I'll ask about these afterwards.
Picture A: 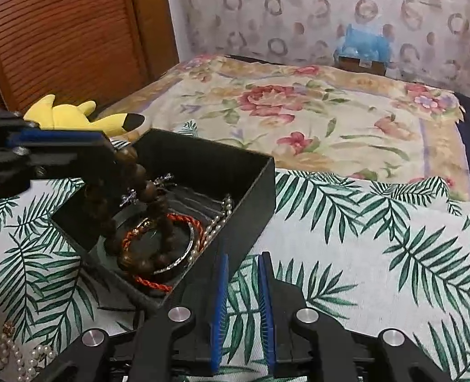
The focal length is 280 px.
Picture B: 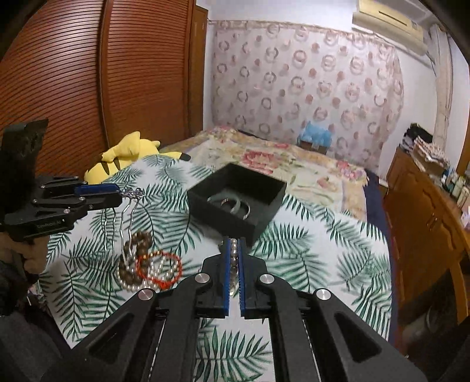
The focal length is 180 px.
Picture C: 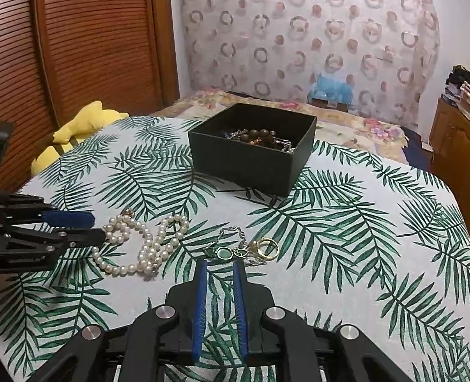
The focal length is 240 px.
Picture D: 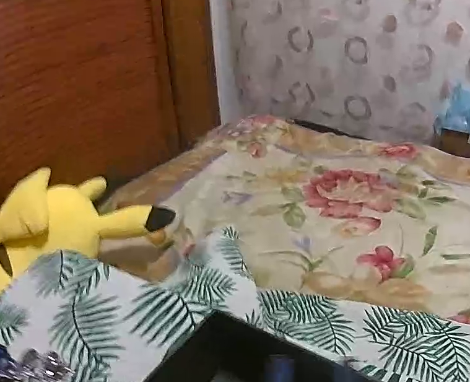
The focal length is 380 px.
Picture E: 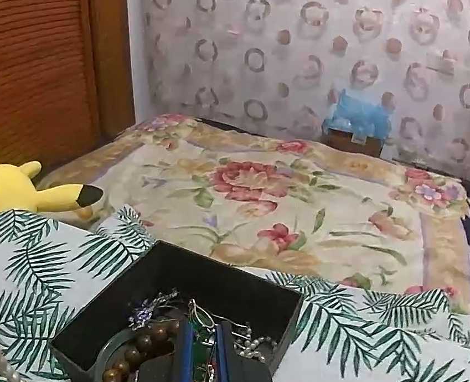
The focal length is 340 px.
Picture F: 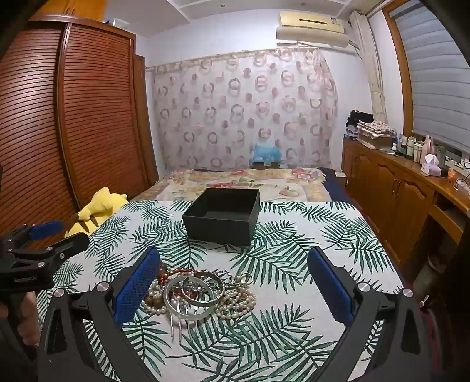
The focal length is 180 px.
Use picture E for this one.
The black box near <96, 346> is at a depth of 21.9 centimetres.
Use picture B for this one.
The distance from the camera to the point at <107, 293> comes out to 18.5 centimetres.
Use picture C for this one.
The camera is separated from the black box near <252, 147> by 24.4 centimetres.
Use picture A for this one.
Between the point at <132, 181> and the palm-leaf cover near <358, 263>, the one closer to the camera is the point at <132, 181>.
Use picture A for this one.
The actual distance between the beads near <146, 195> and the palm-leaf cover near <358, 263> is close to 15.4 centimetres.
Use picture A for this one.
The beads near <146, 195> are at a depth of 16.3 centimetres.
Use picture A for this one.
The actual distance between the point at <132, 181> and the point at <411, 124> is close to 96.7 centimetres.
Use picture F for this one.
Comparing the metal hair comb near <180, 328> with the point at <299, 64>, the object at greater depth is the point at <299, 64>.
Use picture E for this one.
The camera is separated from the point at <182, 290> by 27.5 centimetres.
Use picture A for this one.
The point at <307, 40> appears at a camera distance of 171.5 centimetres.
